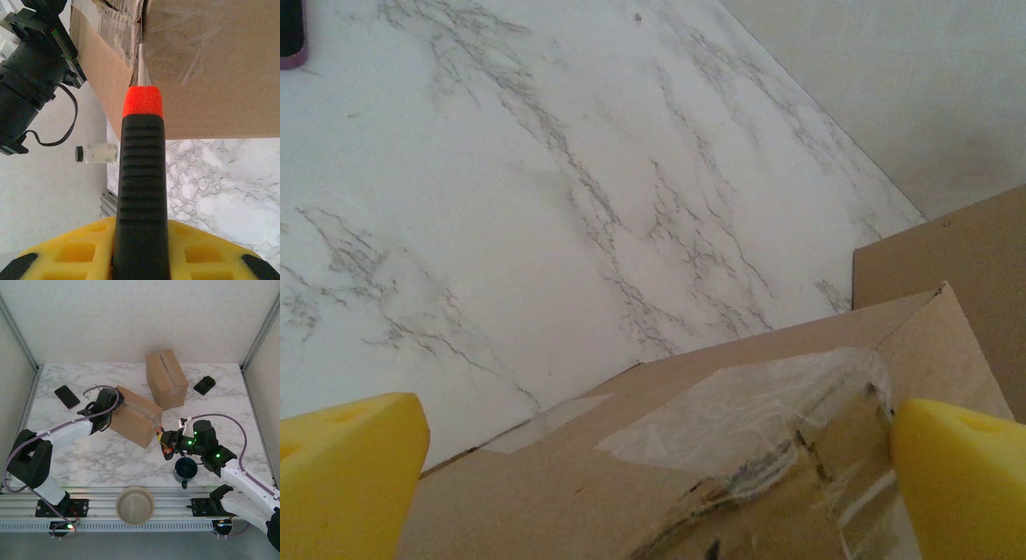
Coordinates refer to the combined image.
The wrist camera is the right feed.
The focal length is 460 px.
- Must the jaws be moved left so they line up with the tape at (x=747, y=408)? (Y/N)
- N
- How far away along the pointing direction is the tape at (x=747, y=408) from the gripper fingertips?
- 0.6 centimetres
